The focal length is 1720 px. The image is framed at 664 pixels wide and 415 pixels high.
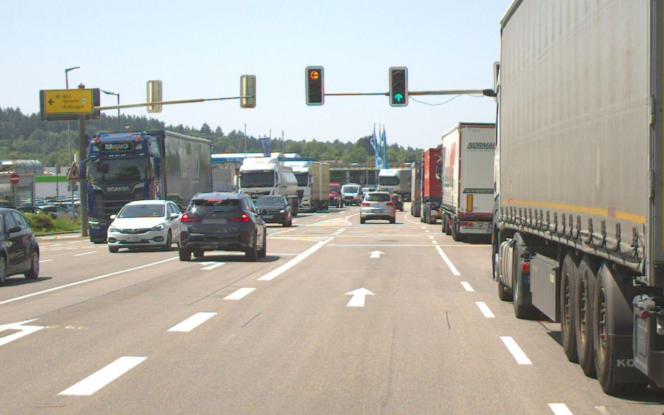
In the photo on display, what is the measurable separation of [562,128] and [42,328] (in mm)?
6154

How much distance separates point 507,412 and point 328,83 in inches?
1892

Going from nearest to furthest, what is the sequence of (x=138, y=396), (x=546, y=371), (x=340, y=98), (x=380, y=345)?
(x=138, y=396), (x=546, y=371), (x=380, y=345), (x=340, y=98)

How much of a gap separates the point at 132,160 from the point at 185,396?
169 feet

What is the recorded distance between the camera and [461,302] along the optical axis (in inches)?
974

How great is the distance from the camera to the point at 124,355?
16163 mm

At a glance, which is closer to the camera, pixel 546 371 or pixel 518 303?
pixel 546 371

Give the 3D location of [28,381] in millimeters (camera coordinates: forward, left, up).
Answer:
(13958, 2465, -1400)

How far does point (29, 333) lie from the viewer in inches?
717

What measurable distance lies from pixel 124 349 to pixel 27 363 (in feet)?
4.96

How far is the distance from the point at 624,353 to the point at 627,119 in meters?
1.93

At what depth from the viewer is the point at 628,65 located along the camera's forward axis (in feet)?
40.3

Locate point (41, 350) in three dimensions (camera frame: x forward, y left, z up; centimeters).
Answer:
(1643, 278, -136)

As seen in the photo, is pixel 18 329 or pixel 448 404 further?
pixel 18 329

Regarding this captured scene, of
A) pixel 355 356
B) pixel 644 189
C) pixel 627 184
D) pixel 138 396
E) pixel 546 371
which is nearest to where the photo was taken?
pixel 644 189

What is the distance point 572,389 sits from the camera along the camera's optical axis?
1391 centimetres

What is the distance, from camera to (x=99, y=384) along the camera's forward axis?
13.7 metres

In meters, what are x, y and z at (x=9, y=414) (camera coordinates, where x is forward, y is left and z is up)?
(12.02, 2.26, -1.44)

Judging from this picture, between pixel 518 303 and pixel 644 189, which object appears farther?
pixel 518 303

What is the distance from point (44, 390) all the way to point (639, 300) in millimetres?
4629

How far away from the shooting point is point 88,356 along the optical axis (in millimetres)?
16053

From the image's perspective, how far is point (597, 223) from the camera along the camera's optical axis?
1411cm

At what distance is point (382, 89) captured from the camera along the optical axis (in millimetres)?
59981
